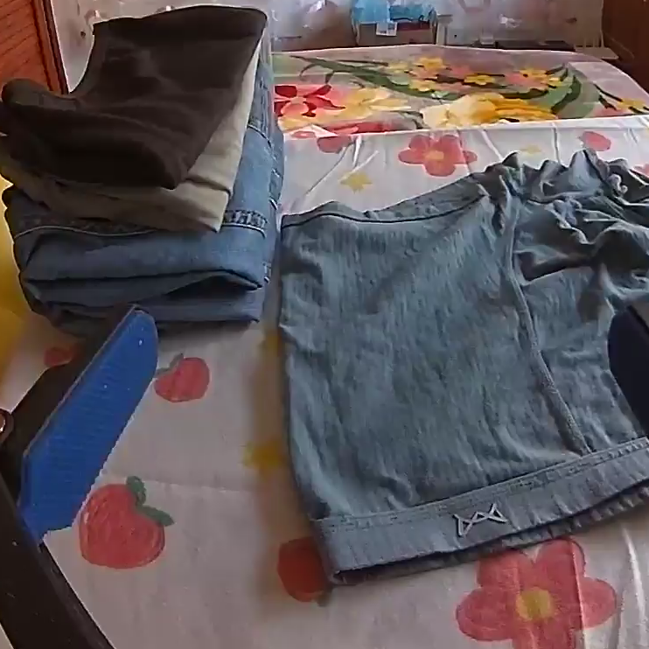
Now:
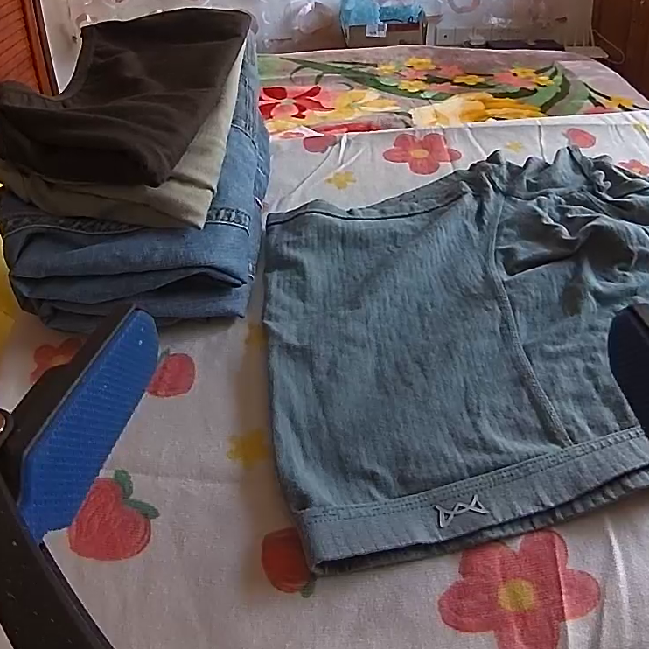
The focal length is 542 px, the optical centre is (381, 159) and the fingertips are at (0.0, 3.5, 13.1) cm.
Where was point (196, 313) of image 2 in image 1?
[209, 317]
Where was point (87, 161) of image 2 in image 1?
[101, 162]
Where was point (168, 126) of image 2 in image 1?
[183, 127]
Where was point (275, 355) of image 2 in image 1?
[292, 361]
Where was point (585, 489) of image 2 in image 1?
[603, 497]
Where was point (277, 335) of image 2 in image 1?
[294, 340]
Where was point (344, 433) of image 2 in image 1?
[361, 440]
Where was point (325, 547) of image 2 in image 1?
[343, 557]
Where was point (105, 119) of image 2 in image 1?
[119, 119]
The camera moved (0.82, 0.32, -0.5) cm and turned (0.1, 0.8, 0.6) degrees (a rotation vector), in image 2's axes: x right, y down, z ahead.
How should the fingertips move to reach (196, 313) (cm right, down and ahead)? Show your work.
Match in image 1: (209, 317)
Lens distortion: too large to triangulate
Depth ~ 34.1 cm
Right of the camera ~ -12.5 cm
Down from the camera ~ 10.4 cm
Offset = (right, down, depth) - fingertips = (-12.5, 10.4, 34.1) - (0.0, 3.5, 13.1) = (-12.5, 6.9, 21.0) cm
If I closed now, would that point be between the fingertips? no
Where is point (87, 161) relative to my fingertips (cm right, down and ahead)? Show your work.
Match in image 1: (101, 162)
Lens distortion: too large to triangulate
Depth ~ 30.6 cm
Right of the camera ~ -18.6 cm
Down from the camera ~ 0.1 cm
Offset = (right, down, depth) - fingertips = (-18.6, 0.1, 30.6) - (0.0, 3.5, 13.1) = (-18.6, -3.4, 17.5) cm
If I closed now, would that point be between the fingertips? no
